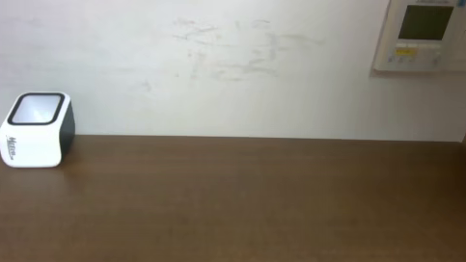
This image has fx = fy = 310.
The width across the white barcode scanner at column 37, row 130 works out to 11.4 centimetres.
